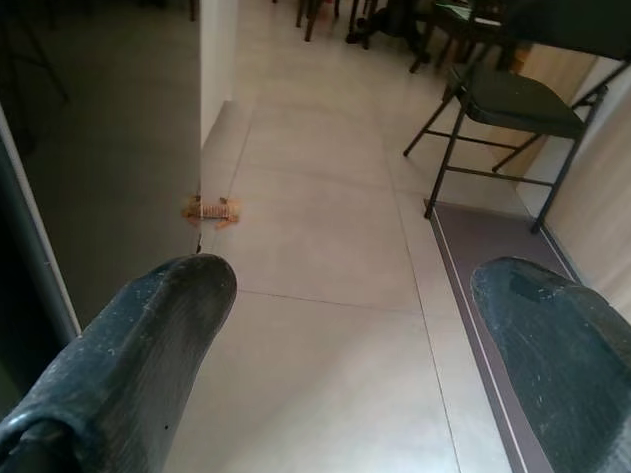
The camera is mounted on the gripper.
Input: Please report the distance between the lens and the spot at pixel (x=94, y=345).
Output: 0.061 m.
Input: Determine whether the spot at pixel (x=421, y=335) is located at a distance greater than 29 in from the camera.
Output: Yes.
